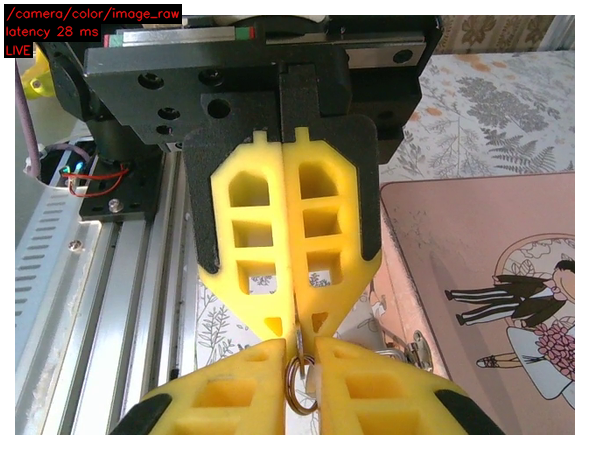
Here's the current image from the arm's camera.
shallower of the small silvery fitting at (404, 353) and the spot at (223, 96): The spot at (223, 96)
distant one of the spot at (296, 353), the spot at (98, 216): The spot at (98, 216)
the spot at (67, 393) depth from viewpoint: 23 cm
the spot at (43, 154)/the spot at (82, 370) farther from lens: The spot at (43, 154)
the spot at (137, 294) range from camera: 28 cm
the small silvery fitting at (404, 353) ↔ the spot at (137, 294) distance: 21 cm
